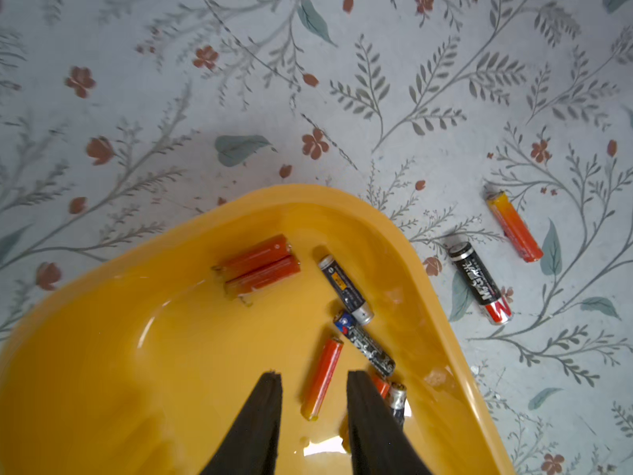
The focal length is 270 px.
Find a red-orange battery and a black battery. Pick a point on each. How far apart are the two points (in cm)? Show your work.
Red-orange battery: at (285, 268), depth ≈ 14.5 cm
Black battery: at (345, 322), depth ≈ 14.9 cm
Difference in the image plane ≈ 4.4 cm
Depth difference = 14.9 - 14.5 = 0.4 cm
Total distance = √(difference in the image plane² + depth difference²) = √(4.4² + 0.4²) = 4.4 cm
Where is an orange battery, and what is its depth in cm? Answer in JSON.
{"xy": [517, 233], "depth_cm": 15.5}
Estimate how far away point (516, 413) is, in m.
0.160
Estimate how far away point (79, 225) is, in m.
0.151
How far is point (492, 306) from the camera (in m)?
0.154
